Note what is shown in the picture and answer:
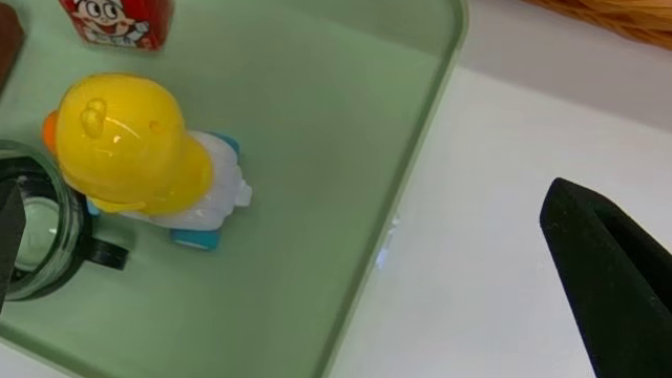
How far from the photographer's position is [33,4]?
38.2 centimetres

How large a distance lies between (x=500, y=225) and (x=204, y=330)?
0.514 ft

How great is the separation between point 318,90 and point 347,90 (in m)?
0.01

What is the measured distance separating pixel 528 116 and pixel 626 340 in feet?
0.92

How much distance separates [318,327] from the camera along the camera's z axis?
1.114ft

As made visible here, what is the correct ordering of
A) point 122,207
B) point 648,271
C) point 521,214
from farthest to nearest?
1. point 521,214
2. point 122,207
3. point 648,271

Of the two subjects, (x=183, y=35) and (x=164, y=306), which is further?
(x=183, y=35)

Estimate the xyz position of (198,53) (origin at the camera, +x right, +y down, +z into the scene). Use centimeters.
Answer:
(-7.6, -7.5, 37.4)

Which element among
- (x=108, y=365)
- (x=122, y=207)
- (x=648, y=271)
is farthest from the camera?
(x=108, y=365)

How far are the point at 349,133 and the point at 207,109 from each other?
77mm

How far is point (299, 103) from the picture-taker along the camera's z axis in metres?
0.37

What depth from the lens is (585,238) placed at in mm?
113

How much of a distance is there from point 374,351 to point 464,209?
84 millimetres

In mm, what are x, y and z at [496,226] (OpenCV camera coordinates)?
(77, 19, 354)

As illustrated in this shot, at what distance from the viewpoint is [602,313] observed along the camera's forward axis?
10.6cm

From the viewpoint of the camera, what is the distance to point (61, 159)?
9.83 inches

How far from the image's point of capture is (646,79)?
37.2 cm

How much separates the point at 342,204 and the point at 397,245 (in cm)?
3.4

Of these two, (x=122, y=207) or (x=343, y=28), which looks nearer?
(x=122, y=207)

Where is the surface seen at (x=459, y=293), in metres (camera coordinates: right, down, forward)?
(0.059, 0.052, 0.346)

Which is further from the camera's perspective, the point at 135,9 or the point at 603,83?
the point at 603,83

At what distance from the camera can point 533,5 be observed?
0.38 m

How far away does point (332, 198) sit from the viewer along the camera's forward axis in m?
0.35
